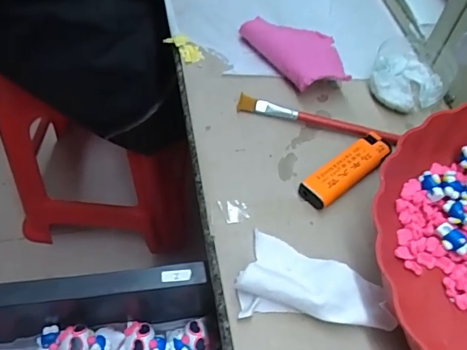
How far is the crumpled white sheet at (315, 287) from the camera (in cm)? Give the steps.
Edge pixels: (235, 279), (384, 292)
Physical size ≈ 9.1 cm
Size in the image = √((384 − 235)² + (292 − 279)²) = 150 px
Focal length ≈ 450 px
Depth = focal length × physical size ÷ size in the image = 450 × 9.1 ÷ 150 = 27.3 cm
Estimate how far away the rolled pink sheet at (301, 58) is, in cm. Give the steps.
Edge pixels: (239, 28), (350, 78)
Physical size ≈ 10.7 cm
Size in the image = √((350 − 239)² + (78 − 28)²) = 122 px
Depth = focal length × physical size ÷ size in the image = 450 × 10.7 ÷ 122 = 39.5 cm
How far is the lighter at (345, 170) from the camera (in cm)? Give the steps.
Edge pixels: (305, 200), (383, 139)
Physical size ≈ 7.2 cm
Size in the image = √((383 − 305)² + (200 − 139)²) = 99 px
Depth = focal length × physical size ÷ size in the image = 450 × 7.2 ÷ 99 = 32.7 cm
